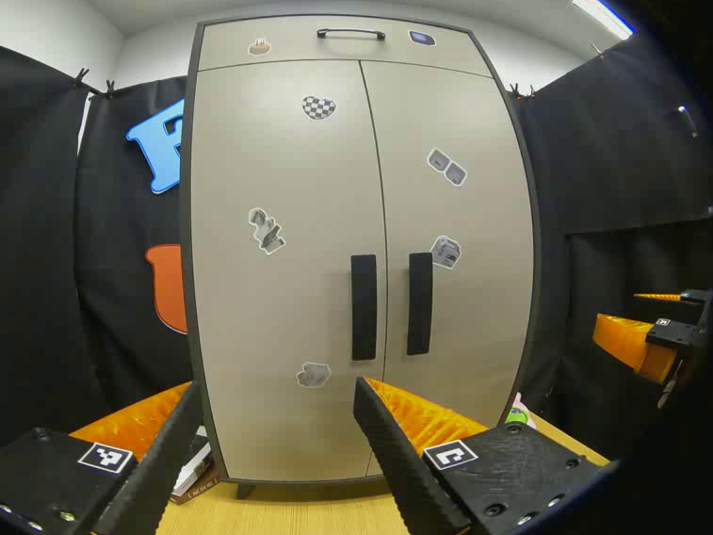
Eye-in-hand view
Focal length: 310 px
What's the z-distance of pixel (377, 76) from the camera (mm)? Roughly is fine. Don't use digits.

Three hundred sixty-seven millimetres

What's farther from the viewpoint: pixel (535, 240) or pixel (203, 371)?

Pixel (535, 240)

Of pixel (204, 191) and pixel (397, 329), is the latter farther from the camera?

Yep

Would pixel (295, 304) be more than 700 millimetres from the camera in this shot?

Nope

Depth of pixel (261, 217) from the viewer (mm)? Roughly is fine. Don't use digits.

Three hundred forty-six millimetres

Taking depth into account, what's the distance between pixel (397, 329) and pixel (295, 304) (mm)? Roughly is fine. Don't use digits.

One hundred forty millimetres

